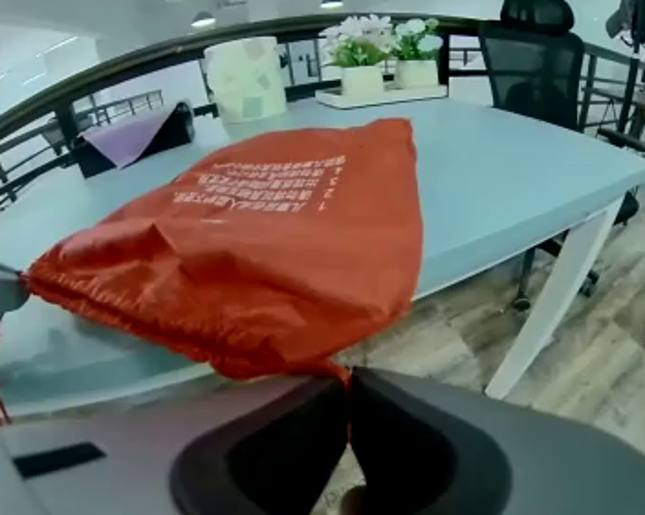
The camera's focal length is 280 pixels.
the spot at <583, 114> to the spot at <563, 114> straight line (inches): 39
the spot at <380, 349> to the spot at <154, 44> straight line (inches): 48
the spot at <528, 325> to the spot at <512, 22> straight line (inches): 45
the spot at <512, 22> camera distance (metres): 0.71
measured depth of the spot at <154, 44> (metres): 0.64
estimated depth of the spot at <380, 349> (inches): 37
